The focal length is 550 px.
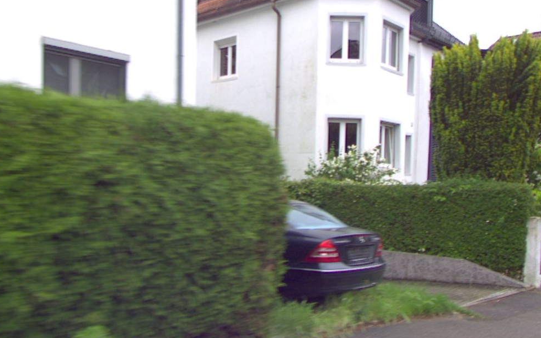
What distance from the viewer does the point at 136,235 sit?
149 inches

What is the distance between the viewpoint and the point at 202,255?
4358mm

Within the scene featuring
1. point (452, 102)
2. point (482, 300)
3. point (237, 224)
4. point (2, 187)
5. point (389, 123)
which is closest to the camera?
point (2, 187)

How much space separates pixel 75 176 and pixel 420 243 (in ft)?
31.5

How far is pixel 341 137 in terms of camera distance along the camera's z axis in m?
17.5

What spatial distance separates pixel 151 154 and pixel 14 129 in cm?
105

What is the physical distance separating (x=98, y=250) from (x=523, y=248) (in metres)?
9.11

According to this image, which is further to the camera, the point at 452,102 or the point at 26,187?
the point at 452,102

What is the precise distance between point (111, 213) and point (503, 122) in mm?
9348

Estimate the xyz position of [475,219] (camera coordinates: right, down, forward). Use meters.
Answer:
(3.89, 0.95, 11.03)

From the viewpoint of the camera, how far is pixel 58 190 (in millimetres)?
3259

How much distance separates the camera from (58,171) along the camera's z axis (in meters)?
3.26

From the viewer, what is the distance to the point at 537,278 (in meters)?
10.4

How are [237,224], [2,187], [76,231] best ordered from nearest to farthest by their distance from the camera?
1. [2,187]
2. [76,231]
3. [237,224]

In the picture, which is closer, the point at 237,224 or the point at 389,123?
the point at 237,224

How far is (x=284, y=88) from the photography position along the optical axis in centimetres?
1806

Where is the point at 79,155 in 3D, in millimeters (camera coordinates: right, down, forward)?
(-1221, -83, 3391)

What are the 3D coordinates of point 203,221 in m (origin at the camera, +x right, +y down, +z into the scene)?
(-0.55, 0.41, 4.34)

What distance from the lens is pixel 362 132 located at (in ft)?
57.5

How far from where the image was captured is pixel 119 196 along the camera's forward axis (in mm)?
3567

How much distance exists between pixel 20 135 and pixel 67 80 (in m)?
6.54

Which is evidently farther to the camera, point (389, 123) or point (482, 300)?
point (389, 123)

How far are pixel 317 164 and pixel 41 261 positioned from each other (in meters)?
14.3
